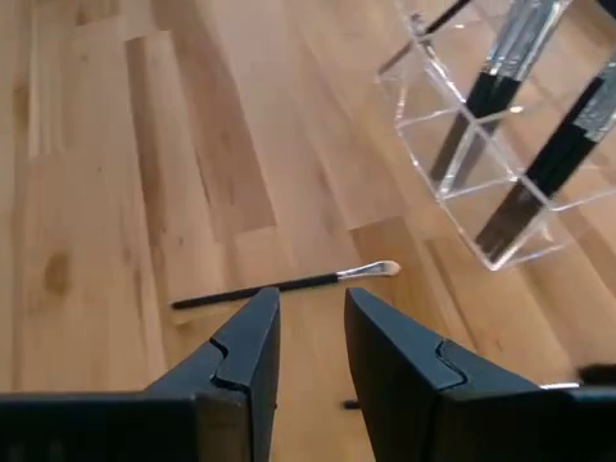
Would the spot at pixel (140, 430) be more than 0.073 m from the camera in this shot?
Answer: nope
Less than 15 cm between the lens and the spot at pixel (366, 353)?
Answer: yep
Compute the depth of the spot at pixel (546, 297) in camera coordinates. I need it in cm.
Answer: 25.7 cm
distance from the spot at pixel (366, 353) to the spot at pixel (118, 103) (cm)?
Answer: 33.1 cm
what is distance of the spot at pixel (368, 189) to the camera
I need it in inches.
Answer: 11.6 in
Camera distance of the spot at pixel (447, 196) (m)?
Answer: 0.289 m
